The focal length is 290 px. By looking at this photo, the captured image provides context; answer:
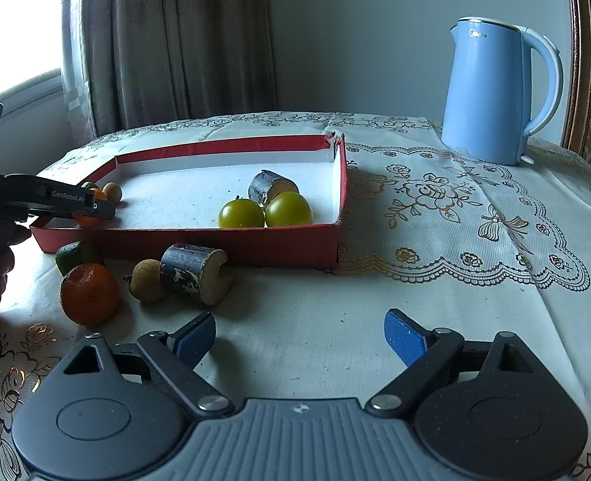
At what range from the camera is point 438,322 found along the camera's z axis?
0.152m

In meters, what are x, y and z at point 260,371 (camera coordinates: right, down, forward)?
(-0.018, 0.065, 0.135)

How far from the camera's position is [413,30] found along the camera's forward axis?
2.663 feet

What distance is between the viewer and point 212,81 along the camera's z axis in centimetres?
98.0

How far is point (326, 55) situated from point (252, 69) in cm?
33.6

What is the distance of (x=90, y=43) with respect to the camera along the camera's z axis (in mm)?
564

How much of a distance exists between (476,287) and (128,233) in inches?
9.68

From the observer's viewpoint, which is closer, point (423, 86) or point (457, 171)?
point (457, 171)

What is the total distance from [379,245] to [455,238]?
0.068 metres

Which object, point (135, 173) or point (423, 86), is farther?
point (423, 86)

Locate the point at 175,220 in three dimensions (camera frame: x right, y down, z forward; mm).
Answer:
(-111, -18, 257)

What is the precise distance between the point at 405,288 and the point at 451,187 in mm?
167

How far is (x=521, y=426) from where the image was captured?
3.7 cm

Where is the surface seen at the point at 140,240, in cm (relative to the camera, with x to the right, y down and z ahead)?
(-11.2, 0.0, 19.2)

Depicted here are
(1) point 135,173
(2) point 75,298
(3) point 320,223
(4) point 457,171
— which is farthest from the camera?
(1) point 135,173

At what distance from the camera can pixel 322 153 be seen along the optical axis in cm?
33.0

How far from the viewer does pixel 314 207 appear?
25.7 centimetres

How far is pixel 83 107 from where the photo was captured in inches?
26.55

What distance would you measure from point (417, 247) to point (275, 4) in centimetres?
134.8

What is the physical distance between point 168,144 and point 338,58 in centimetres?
87.5

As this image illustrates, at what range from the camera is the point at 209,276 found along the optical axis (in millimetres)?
163

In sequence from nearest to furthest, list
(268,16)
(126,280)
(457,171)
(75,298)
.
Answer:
(75,298), (126,280), (457,171), (268,16)
